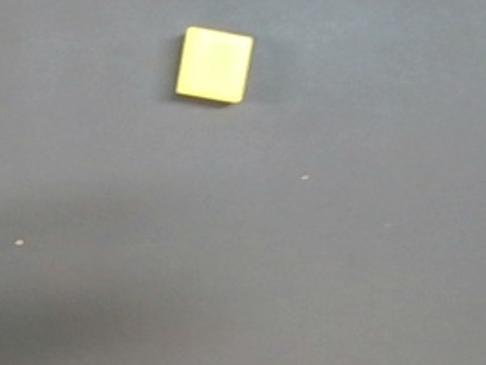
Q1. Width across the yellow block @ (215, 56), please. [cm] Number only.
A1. 5

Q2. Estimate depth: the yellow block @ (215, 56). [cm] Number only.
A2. 52

